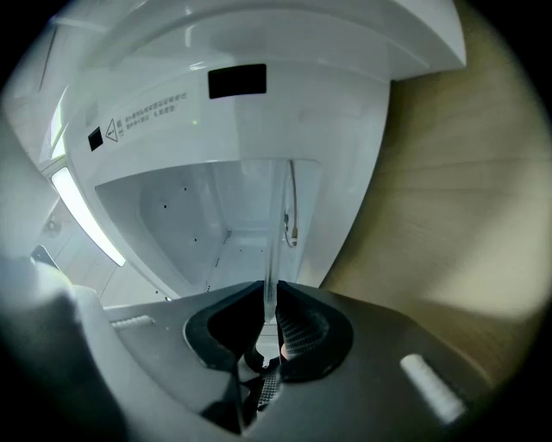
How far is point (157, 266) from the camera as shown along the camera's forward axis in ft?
0.504

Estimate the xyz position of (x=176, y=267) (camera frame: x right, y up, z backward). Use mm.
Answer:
(-150, -73, -164)

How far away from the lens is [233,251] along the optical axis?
0.347 metres

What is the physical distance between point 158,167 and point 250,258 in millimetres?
299

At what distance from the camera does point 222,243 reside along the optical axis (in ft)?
1.160

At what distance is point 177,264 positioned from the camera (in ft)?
0.551

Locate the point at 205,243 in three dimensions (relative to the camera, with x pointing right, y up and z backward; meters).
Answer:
(-0.159, -0.054, -0.277)

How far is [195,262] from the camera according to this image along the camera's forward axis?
221 millimetres

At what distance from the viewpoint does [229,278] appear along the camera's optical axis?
0.896 feet

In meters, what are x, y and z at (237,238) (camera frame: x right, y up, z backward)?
(-0.114, -0.059, -0.388)

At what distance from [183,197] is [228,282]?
0.199 meters

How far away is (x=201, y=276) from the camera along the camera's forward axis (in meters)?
0.229

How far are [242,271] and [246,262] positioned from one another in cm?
2.9

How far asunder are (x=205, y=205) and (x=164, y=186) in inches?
5.20

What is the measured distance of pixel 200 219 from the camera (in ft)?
0.865

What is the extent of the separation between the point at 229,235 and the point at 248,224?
6.9cm

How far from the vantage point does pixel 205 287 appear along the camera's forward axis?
9.10 inches

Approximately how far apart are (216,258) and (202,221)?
0.103 m

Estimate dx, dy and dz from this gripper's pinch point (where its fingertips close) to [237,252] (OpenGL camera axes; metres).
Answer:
(-0.096, -0.039, -0.242)
